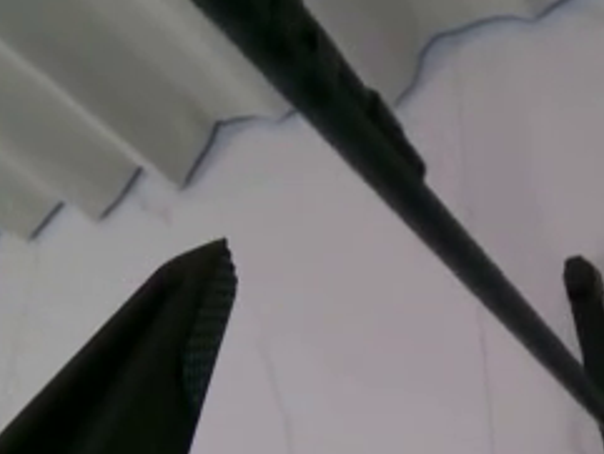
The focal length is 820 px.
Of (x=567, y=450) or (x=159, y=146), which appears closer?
(x=567, y=450)

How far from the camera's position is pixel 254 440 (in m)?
1.040

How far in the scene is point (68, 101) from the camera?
1.268 metres

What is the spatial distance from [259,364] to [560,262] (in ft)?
1.384

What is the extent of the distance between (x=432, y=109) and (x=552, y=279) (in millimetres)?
366

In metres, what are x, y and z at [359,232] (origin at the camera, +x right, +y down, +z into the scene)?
(0.082, 0.008, 1.123)

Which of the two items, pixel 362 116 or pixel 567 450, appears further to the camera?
pixel 567 450

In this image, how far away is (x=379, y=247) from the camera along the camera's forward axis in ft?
3.576

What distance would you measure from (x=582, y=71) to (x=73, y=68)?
2.341 feet

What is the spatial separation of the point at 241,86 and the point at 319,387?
51.7 centimetres

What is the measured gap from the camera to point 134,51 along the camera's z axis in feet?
4.287

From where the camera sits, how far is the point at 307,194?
4.016 ft

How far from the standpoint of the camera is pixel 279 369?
107.6 cm

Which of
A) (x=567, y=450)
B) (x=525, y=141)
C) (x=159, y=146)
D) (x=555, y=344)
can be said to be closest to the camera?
(x=555, y=344)

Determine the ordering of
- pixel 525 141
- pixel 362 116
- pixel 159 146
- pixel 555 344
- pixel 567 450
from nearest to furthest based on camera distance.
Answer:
pixel 362 116 → pixel 555 344 → pixel 567 450 → pixel 525 141 → pixel 159 146

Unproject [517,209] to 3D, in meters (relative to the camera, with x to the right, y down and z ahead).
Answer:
(0.269, -0.023, 0.993)

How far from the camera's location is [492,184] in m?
1.039

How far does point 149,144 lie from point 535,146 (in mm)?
610

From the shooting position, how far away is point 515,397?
0.860 meters

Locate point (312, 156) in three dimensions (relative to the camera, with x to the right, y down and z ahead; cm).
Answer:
(2.1, -10.4, 125.8)

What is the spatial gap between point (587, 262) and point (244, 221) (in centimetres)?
56.6

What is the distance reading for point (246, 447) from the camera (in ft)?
3.409

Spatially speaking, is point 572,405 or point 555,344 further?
point 572,405
